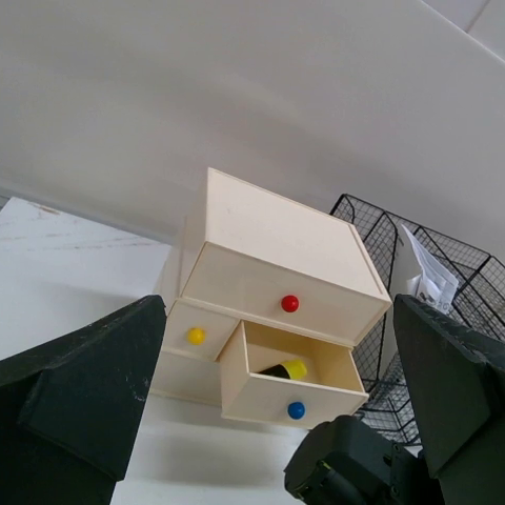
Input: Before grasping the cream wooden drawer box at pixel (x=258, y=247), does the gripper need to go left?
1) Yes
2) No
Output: 1) Yes
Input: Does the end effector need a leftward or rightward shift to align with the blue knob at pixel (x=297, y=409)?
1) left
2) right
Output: 2) right
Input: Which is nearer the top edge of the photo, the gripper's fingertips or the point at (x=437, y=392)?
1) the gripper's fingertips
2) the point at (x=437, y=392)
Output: 1) the gripper's fingertips
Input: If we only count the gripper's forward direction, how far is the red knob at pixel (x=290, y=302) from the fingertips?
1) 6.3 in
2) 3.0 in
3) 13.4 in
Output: 1) 6.3 in
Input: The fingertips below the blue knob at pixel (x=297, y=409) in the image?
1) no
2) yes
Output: 1) no
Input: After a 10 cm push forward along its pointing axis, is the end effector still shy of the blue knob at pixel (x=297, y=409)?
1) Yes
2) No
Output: 2) No
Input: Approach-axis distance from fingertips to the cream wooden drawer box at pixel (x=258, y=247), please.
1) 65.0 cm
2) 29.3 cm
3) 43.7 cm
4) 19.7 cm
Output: 4) 19.7 cm
